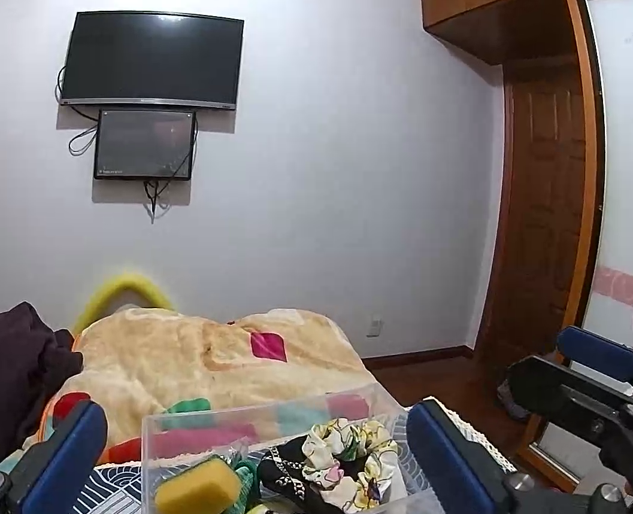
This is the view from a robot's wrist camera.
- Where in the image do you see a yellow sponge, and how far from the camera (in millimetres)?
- [197, 494], 200 mm
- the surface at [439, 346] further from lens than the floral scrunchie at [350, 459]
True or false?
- True.
